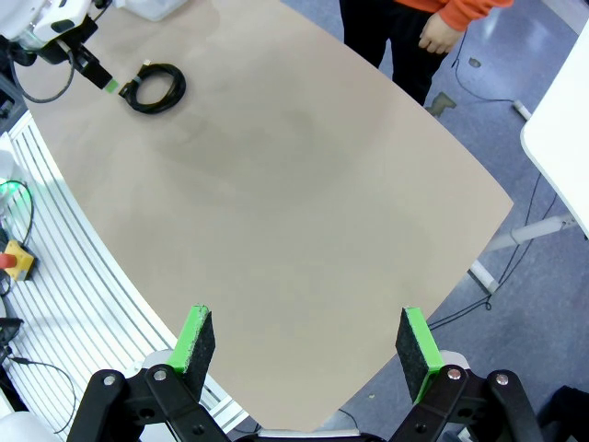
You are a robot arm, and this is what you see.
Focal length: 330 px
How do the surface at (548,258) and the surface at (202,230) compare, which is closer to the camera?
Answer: Looks like the surface at (202,230).
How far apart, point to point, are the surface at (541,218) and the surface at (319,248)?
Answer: Just about 161.1 centimeters.
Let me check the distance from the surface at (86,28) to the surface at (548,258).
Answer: That's roughly 202.8 centimeters.
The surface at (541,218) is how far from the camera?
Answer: Its depth is about 146.5 centimeters.
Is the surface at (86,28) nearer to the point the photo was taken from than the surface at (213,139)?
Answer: yes
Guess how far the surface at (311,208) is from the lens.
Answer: About 53.7 centimeters from the camera.
